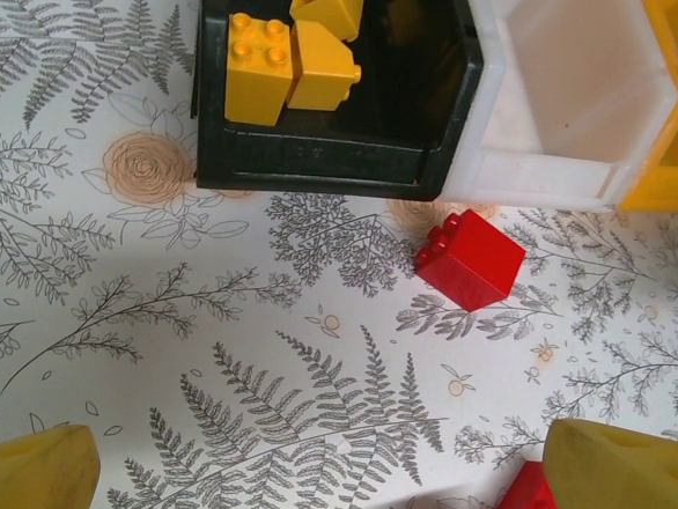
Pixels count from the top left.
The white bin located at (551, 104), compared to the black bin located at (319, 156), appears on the right side in the image.
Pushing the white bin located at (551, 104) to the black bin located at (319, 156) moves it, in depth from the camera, closer
